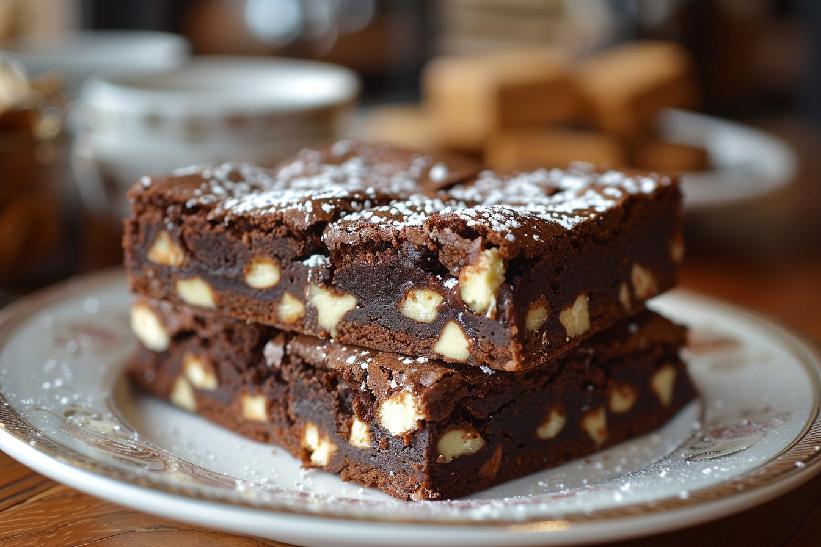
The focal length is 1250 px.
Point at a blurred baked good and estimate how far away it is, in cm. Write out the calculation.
Position in the image: (498, 93)
Opposite edges: (425, 103), (575, 82)
Size in the image = √((575 − 425)² + (103 − 82)²) = 151 px
True size ≈ 5.6 cm
Depth = focal length × true size ÷ size in the image = 1250 × 5.6 ÷ 151 = 46.4 cm
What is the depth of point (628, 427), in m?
0.29
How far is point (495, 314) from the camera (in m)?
0.25
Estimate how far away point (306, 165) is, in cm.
31.1
